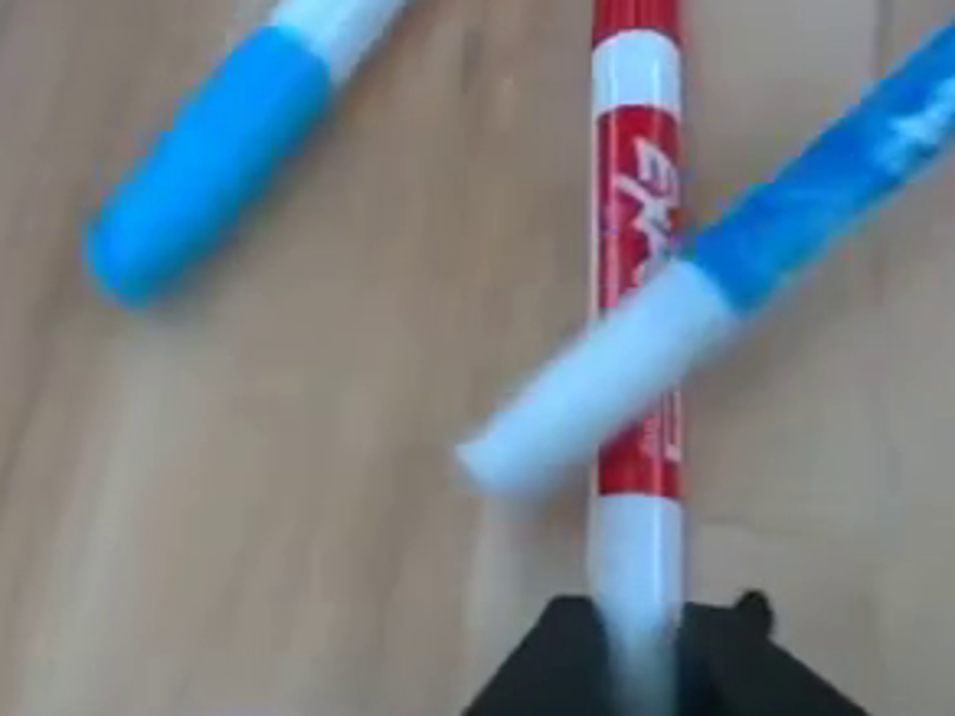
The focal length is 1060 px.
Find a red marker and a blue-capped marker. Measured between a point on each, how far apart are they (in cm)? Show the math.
Red marker: pixel (639, 60), depth ≈ 12.7 cm
Blue-capped marker: pixel (253, 112), depth ≈ 12.6 cm
Offset in the image plane ≈ 4.6 cm
Depth offset = 12.7 - 12.6 = 0.1 cm
Distance = sqrt(offset in the image plane^2 + depth offset^2) = sqrt(4.6^2 + 0.1^2) = 4.6 cm
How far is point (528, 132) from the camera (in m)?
0.135
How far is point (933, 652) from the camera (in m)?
0.111
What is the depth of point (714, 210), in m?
0.130
